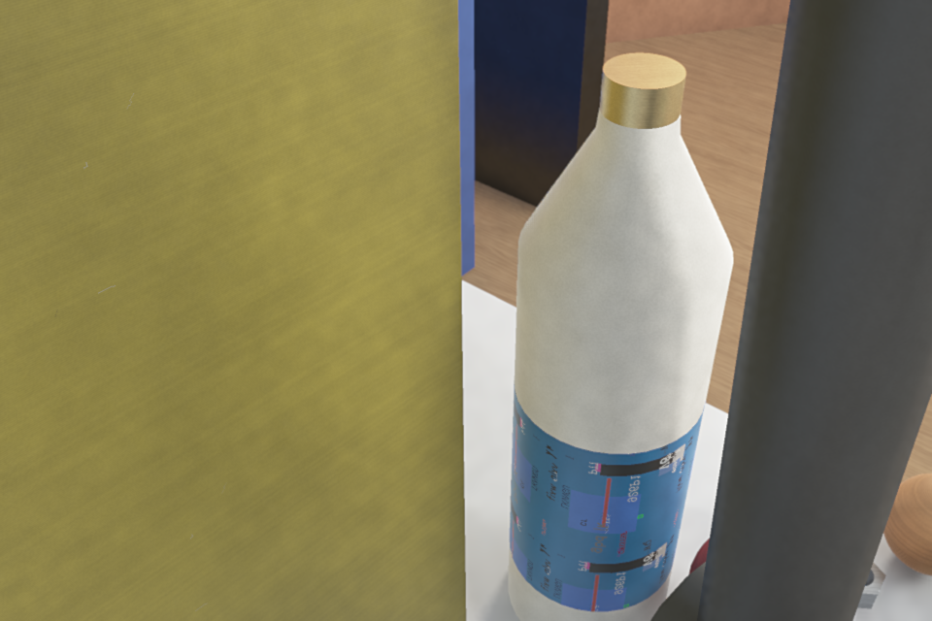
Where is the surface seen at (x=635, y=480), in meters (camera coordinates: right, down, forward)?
(0.075, 0.075, 0.436)

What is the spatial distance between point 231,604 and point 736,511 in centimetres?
18.7

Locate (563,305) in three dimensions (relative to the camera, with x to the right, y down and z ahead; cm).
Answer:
(3.8, -0.2, 38.6)

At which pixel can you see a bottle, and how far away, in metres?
(613, 358), 0.391 metres

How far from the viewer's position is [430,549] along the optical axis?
0.461 meters

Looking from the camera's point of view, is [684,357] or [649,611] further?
[649,611]

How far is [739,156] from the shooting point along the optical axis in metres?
2.145

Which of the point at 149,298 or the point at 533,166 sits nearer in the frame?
the point at 149,298

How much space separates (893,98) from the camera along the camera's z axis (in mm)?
200

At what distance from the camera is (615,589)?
486 millimetres

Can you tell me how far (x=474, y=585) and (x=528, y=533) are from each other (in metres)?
0.087

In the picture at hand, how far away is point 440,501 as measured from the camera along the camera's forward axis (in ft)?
1.469

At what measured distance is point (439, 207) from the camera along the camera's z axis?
0.353 meters

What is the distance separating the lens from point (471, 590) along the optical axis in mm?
554

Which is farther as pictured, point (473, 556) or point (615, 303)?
point (473, 556)

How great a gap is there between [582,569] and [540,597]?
0.138 ft

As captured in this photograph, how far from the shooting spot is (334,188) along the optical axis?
0.311m

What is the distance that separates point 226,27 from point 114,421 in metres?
0.117
